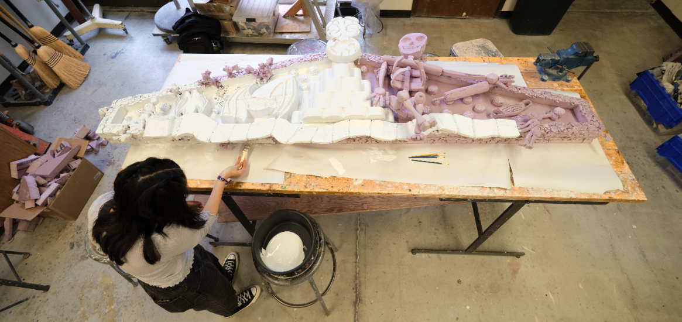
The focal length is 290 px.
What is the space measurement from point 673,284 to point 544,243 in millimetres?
1044

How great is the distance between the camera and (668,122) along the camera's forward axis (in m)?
3.31

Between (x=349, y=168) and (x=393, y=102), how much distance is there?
53 cm

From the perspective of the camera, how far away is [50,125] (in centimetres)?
373

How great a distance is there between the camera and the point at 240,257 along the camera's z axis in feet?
9.07

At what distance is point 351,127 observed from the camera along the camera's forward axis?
1.89 metres

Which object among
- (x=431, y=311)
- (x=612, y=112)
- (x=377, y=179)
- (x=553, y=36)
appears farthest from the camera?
(x=553, y=36)

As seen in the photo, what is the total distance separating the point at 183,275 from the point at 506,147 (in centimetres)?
227

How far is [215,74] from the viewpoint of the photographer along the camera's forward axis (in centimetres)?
263

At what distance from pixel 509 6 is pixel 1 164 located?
695 centimetres

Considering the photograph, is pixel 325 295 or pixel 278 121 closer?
pixel 278 121

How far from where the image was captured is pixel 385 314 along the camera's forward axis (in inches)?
96.0

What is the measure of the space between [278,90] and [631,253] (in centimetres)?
355

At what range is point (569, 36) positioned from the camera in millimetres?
4578

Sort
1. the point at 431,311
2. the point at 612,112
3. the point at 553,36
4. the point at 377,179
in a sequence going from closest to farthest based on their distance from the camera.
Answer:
1. the point at 377,179
2. the point at 431,311
3. the point at 612,112
4. the point at 553,36

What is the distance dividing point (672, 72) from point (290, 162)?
15.3 feet

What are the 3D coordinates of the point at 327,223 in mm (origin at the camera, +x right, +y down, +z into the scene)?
(-138, 640, 2938)

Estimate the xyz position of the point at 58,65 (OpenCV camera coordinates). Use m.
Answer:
(-3.89, -1.32, 3.94)

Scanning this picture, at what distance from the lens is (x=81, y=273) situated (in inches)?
106

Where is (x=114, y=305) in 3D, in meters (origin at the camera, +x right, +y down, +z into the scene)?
(-2.00, 1.28, 2.53)

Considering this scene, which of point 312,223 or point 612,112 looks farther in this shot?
point 612,112

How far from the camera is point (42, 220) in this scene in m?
3.01
